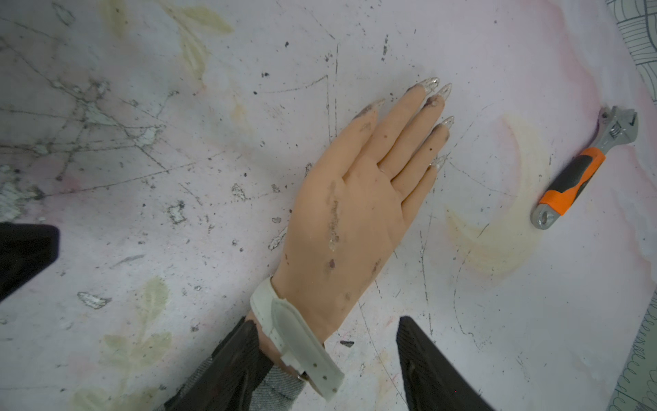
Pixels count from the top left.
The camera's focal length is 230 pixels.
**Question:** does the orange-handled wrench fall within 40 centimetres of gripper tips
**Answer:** Yep

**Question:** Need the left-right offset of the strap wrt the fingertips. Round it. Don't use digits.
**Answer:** Two centimetres to the left

